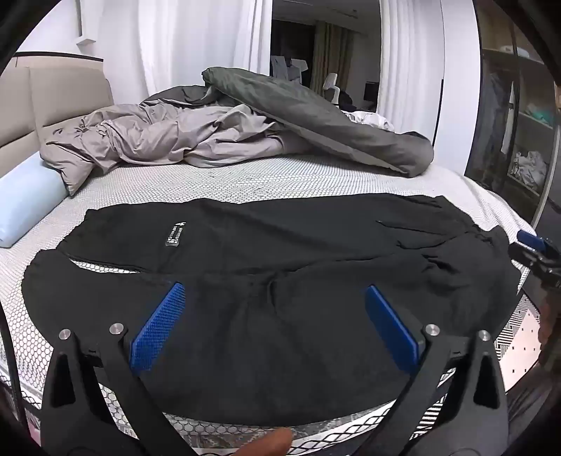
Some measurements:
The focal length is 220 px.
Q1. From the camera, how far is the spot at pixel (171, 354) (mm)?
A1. 173mm

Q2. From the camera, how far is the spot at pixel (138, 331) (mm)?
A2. 62mm

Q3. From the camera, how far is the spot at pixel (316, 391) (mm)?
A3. 154mm

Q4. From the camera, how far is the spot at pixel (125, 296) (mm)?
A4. 222mm

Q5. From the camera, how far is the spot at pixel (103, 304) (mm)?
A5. 201mm

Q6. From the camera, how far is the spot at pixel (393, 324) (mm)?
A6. 72mm

